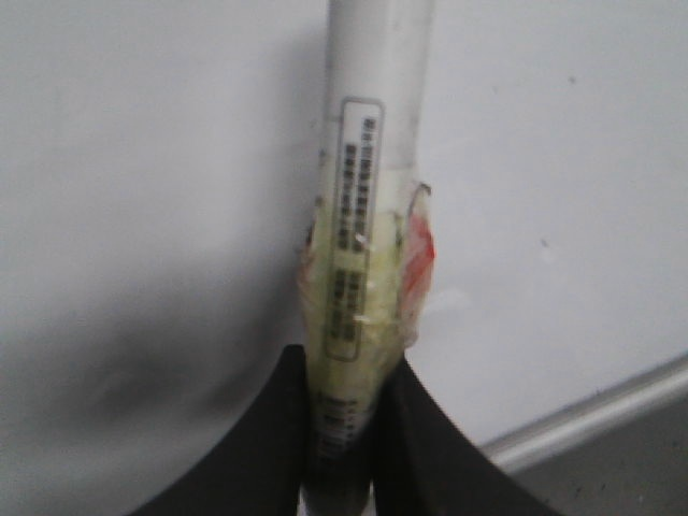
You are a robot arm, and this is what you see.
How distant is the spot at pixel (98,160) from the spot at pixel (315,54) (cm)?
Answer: 4.9 cm
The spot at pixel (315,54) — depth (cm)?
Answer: 10.8 cm
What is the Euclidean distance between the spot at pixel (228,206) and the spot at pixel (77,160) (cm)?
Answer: 3.1 cm
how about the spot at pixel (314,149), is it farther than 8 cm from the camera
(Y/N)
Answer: Y
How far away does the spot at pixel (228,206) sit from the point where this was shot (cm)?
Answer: 12.0 cm
